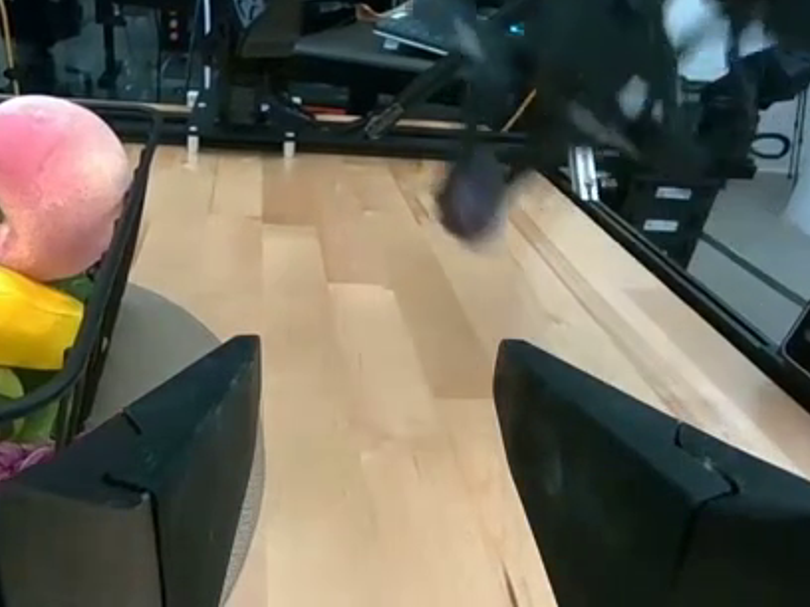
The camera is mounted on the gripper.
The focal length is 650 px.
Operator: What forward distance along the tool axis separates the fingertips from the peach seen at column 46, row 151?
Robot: 6.3 inches
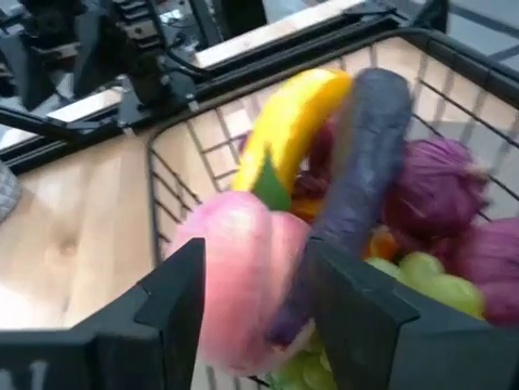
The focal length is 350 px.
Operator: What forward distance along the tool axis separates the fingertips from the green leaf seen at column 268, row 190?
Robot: 2.5 inches
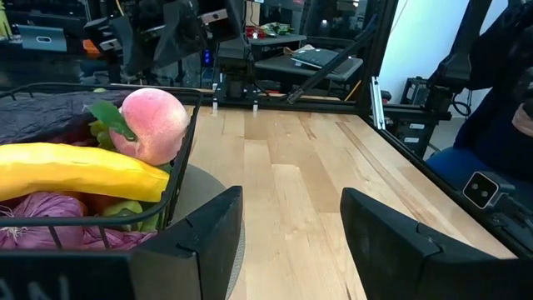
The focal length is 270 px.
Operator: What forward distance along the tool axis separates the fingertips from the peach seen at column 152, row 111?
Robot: 6.2 inches
